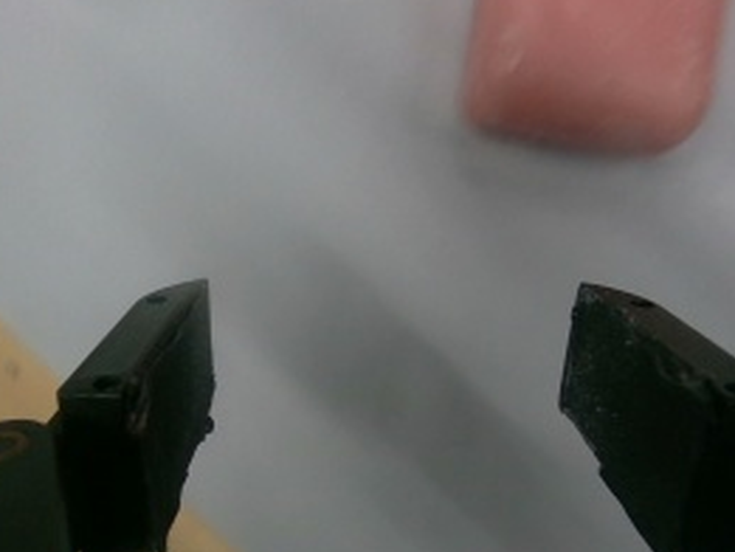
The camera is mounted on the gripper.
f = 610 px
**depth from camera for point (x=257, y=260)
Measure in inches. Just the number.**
6.4

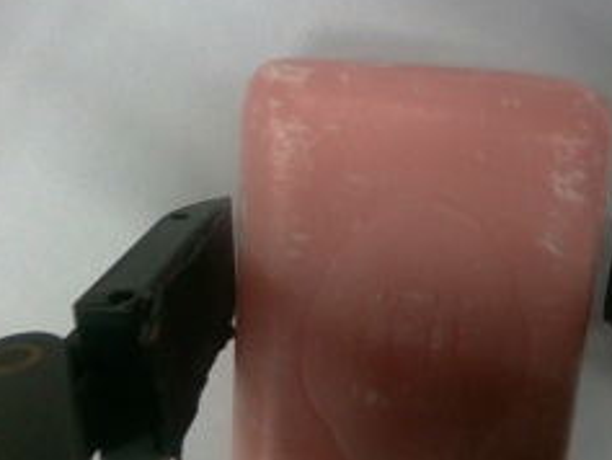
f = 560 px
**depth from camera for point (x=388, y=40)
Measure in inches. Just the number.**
3.9

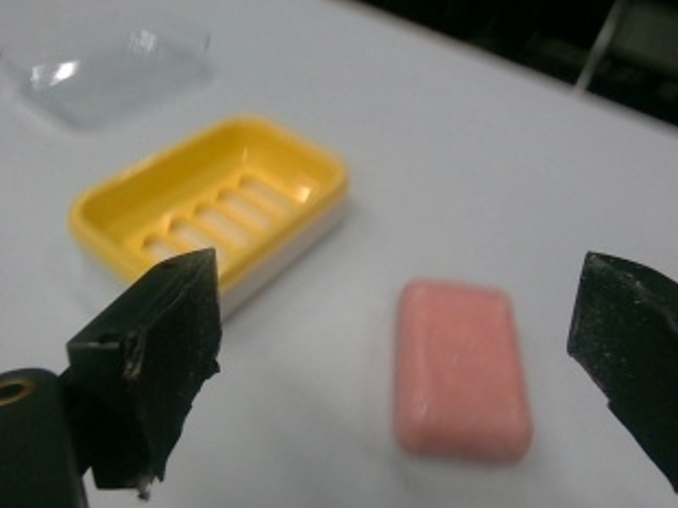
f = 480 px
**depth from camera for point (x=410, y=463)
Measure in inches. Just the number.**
7.7

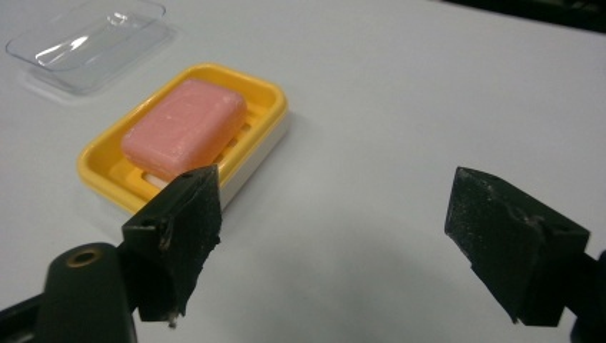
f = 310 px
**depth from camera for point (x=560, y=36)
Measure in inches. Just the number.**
13.1

